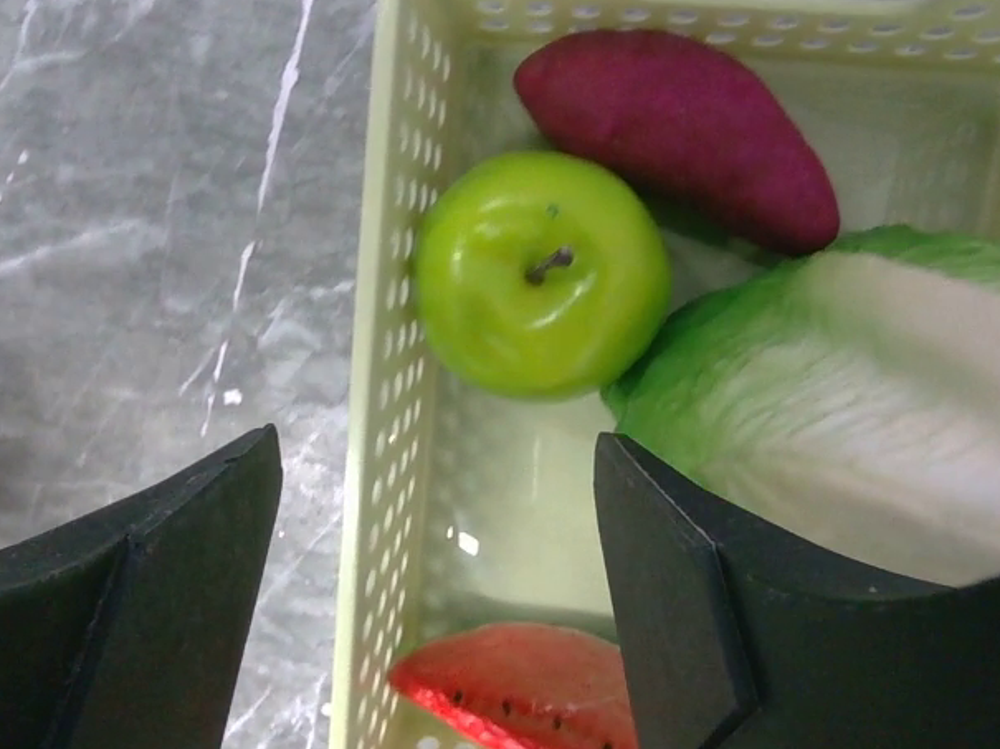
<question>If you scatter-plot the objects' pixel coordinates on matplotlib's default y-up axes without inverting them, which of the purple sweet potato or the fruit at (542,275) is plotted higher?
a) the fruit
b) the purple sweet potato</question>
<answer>a</answer>
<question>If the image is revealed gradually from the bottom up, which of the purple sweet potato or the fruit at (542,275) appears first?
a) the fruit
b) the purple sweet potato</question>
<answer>a</answer>
